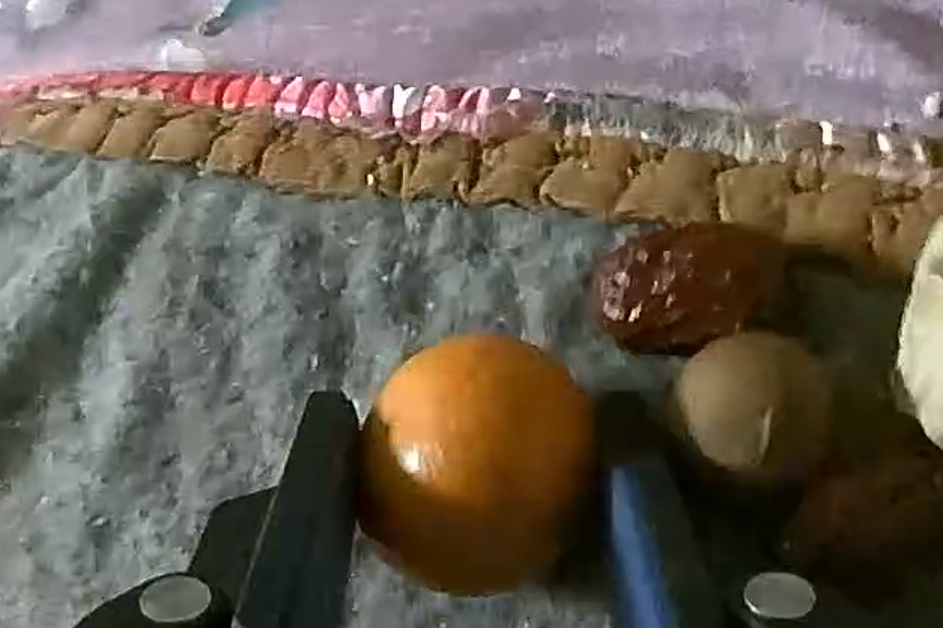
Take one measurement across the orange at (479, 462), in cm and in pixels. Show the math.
Actual span ≈ 3.3 cm
Endpoints: (479, 332), (479, 595)
Apparent span = 595 - 332 = 263 px
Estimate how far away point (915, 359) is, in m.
0.102
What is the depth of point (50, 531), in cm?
14.9
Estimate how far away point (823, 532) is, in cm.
9.6
